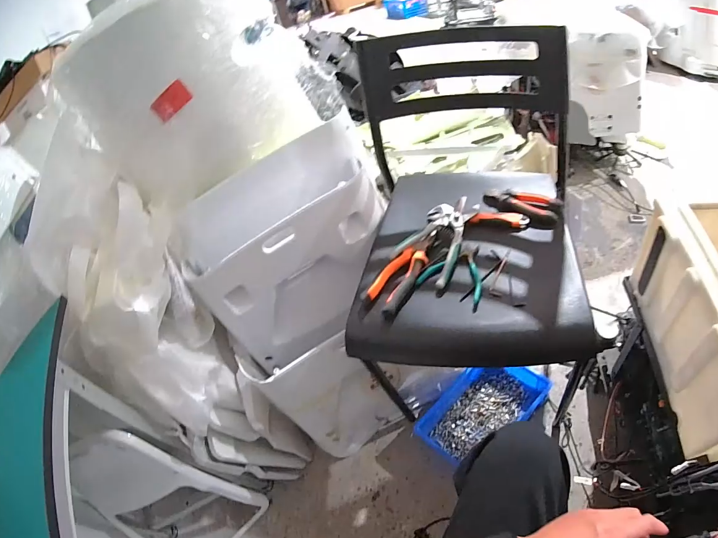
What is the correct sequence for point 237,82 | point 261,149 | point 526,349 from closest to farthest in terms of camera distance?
point 526,349
point 237,82
point 261,149

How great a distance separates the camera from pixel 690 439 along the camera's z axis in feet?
1.090

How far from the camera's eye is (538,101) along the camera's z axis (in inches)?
24.41

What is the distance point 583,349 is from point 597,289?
0.607 meters

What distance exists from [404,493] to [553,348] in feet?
1.831

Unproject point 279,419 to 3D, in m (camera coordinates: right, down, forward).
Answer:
(-0.194, 0.329, 0.811)

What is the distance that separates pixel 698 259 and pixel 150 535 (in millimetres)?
1581

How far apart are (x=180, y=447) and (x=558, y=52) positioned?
1.002 m

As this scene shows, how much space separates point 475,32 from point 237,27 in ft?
1.413

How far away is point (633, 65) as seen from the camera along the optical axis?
95.7 cm

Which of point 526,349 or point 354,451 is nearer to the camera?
point 526,349

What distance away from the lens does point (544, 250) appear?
0.602 m

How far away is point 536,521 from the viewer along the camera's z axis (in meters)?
0.312

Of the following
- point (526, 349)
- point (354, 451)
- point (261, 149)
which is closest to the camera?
point (526, 349)

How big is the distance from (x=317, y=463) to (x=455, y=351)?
0.598 metres

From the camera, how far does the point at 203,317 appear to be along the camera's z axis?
0.785 metres

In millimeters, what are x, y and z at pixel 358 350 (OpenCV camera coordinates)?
(-2, 134, 625)

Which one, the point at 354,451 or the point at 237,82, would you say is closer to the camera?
the point at 237,82

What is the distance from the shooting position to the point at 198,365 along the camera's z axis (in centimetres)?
66.3

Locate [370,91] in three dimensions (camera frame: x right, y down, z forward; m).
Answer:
(0.004, -0.327, 0.654)

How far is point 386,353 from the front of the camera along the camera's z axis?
1.997 ft

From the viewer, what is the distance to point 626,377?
1.901 ft
